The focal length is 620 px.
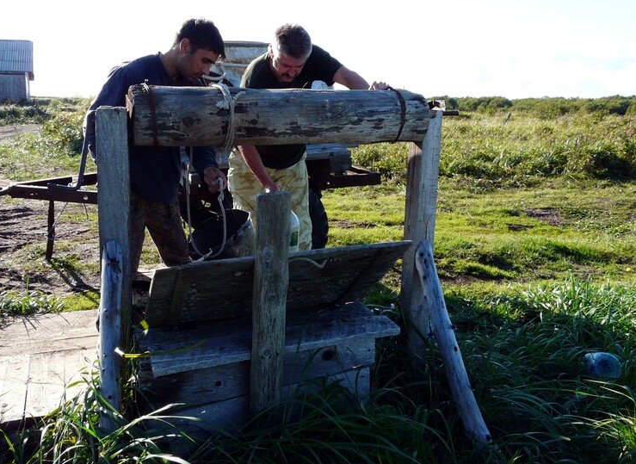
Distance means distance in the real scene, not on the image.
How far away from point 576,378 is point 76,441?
2.94 metres

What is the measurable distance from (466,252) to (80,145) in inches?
459

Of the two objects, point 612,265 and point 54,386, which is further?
point 612,265

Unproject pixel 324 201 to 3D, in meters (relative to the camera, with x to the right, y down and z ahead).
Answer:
(0.09, -0.50, 9.95)

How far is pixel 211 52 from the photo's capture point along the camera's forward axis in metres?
3.57

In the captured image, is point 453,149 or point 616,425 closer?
point 616,425

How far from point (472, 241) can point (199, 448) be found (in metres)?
5.22

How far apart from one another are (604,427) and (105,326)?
2571 millimetres

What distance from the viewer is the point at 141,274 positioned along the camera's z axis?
475 cm

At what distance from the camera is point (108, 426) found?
2.61 meters

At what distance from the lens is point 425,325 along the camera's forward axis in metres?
3.69

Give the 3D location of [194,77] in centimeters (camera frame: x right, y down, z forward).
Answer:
(-74, -93, 370)

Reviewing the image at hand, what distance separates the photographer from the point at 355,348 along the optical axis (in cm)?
318

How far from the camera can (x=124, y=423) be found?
261 cm

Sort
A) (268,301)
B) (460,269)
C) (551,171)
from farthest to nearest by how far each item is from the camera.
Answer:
(551,171) → (460,269) → (268,301)

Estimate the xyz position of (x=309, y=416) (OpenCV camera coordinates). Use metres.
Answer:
(-0.04, 0.84, 2.82)

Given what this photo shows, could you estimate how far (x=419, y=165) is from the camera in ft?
11.3

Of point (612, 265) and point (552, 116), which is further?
point (552, 116)

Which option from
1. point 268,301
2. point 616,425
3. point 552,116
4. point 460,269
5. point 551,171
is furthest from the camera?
point 552,116

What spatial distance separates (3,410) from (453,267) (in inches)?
178

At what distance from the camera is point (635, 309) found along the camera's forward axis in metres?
4.92

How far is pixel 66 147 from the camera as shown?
14999 millimetres

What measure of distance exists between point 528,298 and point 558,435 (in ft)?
7.55
